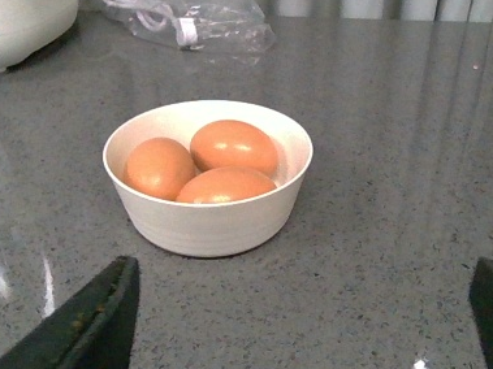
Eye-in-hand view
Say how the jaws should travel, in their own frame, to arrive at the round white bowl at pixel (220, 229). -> left: 1.0 inches, down: 3.7 inches, forward: 5.2 inches
